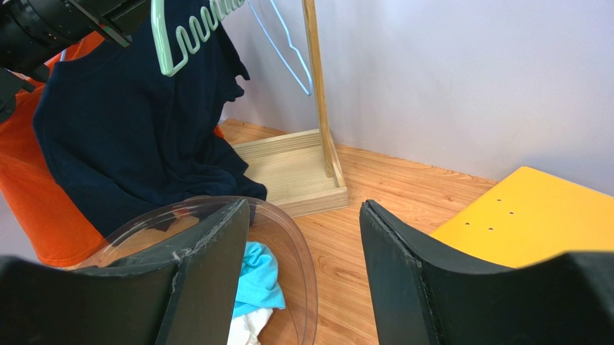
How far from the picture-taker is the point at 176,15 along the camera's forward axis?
21.80 inches

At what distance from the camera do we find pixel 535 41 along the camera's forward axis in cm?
48.6

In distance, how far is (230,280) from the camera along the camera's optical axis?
0.119m

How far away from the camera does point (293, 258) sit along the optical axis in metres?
0.619

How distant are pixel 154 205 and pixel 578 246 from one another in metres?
0.708

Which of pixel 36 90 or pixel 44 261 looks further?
pixel 44 261

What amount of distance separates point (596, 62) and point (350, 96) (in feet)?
1.396

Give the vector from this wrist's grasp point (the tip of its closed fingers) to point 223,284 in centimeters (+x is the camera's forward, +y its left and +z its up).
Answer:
(-4.1, 2.7, -2.3)

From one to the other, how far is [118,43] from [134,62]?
19.9 centimetres

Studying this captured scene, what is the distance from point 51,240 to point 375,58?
67.5 centimetres

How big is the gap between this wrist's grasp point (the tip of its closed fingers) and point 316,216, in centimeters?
54.8

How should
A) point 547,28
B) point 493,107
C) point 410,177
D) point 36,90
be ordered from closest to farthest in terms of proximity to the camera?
point 36,90 → point 547,28 → point 493,107 → point 410,177

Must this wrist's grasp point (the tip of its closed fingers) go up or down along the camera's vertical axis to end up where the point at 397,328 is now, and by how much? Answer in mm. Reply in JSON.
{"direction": "down", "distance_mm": 28}

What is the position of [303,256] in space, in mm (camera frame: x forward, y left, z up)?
(504, -1, -138)

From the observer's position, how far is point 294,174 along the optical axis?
78.9 centimetres

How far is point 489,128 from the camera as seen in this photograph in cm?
61.8

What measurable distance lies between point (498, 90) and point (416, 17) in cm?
20.1

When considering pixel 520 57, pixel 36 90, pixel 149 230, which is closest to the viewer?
pixel 36 90

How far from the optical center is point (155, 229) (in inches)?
25.15

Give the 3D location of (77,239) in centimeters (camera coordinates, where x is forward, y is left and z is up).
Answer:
(52.7, 38.8, -11.7)

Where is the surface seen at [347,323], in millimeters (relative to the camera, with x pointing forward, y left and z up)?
(521, -75, -258)

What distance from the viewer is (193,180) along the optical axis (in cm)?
68.4

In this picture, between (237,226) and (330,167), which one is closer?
(237,226)

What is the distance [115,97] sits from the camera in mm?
485

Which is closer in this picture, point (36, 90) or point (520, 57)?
point (36, 90)

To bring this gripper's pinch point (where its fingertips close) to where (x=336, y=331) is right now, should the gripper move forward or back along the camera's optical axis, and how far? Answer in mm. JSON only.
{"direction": "forward", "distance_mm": 365}

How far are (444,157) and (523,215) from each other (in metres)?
0.232
